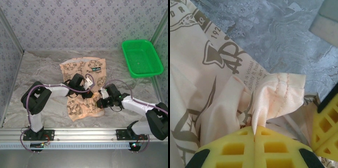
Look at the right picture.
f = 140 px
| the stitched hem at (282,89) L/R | right |
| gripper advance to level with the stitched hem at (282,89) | 0.008 meters |
